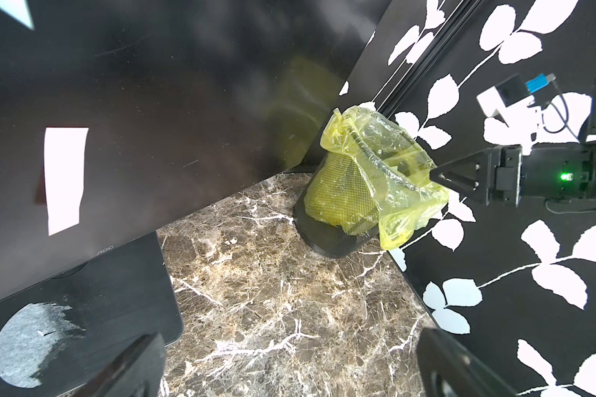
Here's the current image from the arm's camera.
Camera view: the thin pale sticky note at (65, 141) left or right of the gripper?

Left!

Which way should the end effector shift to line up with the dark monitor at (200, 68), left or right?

My answer: left.

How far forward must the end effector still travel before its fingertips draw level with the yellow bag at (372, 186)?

Around 0.355m forward.

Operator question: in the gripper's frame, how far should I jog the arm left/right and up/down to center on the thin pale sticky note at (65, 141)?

Shift 0.128m left and 0.048m up.

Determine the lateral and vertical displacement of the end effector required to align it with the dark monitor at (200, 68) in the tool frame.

It's 0.059m left and 0.082m up.

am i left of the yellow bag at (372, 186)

yes

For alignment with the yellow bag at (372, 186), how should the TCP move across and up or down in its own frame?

You'd move 0.153m right and 0.100m down.

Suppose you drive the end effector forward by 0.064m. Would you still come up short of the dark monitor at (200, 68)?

yes

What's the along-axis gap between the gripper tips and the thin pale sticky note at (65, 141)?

0.085m or so.

